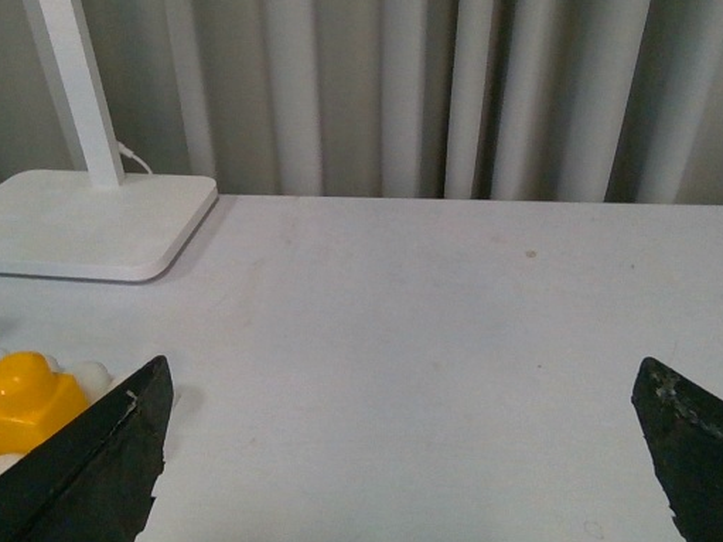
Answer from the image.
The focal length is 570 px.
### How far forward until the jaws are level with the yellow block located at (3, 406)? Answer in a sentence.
The fingertips would come level with the yellow block located at (3, 406) after a forward move of 10.5 cm.

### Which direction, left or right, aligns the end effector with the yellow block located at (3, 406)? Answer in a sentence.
From the hand's current position, the yellow block located at (3, 406) is to the left.

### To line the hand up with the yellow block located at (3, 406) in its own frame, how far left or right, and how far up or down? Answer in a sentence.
The alignment correction needed for the yellow block located at (3, 406) in the gripper's frame is 16.3 cm left and 12.0 cm down.

